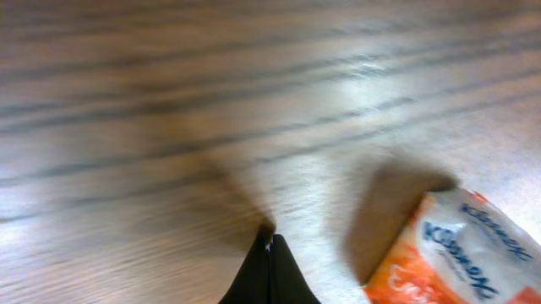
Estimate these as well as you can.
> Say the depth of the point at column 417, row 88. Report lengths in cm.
Approximately 7.8 cm
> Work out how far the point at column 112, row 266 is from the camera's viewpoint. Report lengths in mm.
Approximately 79 mm
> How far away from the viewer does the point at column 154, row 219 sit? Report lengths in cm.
Approximately 7.4 cm
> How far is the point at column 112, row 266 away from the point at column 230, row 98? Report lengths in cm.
Approximately 6.1 cm
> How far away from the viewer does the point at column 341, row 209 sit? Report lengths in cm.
Approximately 10.1 cm
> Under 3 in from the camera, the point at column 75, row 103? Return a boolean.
True
